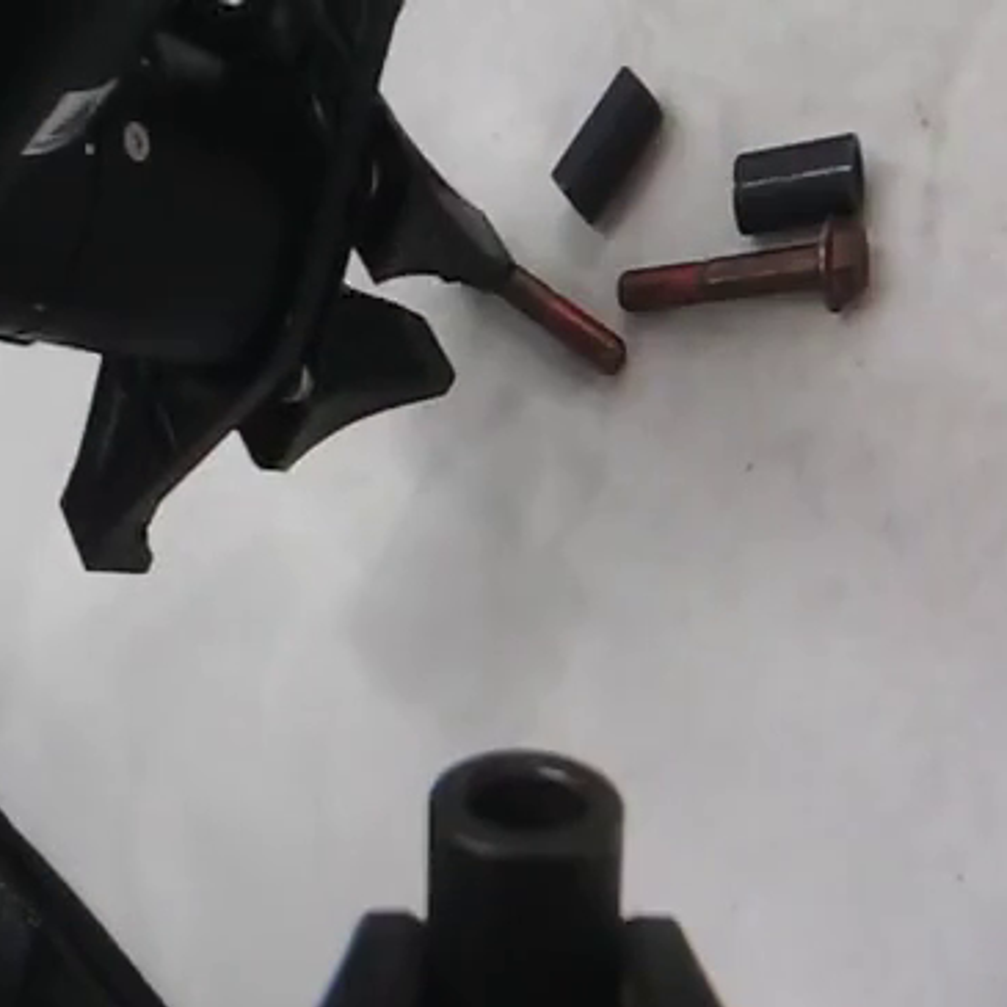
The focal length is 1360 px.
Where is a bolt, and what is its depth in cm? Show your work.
Location: (831, 263)
Edge pixels: (663, 264), (870, 264)
Apparent size = 870 − 663 = 207 px
Actual size ≈ 5.3 cm
Depth = focal length × actual size / apparent size = 1360 × 5.3 / 207 = 34.8 cm
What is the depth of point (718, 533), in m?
0.332
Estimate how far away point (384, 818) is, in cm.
37.4
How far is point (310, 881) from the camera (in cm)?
38.4
